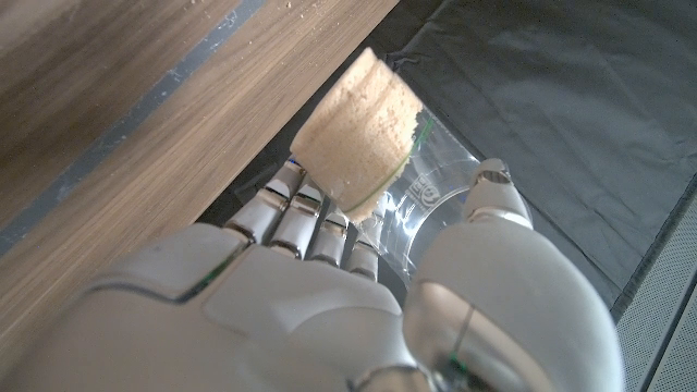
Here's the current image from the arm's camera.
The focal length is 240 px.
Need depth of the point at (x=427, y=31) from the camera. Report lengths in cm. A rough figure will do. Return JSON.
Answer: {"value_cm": 55}
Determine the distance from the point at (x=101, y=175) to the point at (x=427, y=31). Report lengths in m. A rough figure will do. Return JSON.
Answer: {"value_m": 0.61}
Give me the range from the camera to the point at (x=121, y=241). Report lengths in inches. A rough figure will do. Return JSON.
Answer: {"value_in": 11}
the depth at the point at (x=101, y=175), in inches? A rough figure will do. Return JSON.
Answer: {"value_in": 8}
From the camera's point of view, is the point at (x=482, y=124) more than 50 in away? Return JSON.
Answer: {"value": false}
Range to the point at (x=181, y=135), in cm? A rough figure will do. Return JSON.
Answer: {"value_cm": 25}
